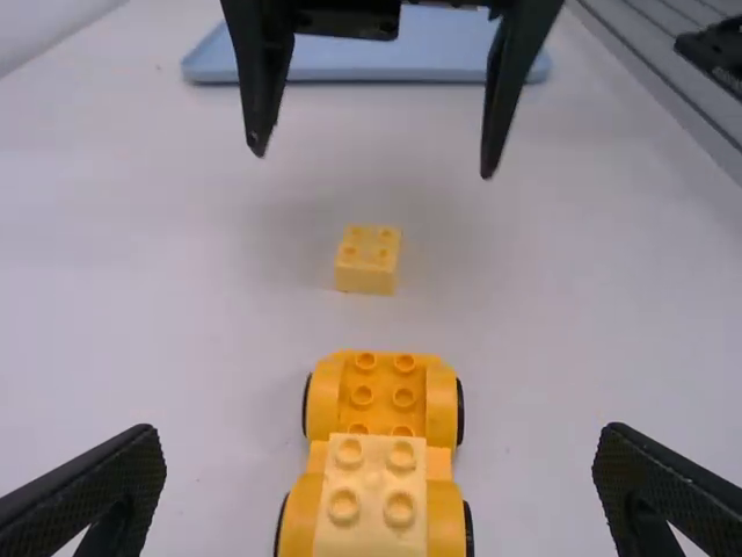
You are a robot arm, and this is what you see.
Image up/down needed from the gripper's centerline for the mounted block at pixel (373, 493): down
gripper advance needed to reach the loose block at pixel (368, 276) (cm): 15
the mounted block at pixel (373, 493) range from camera (cm): 14
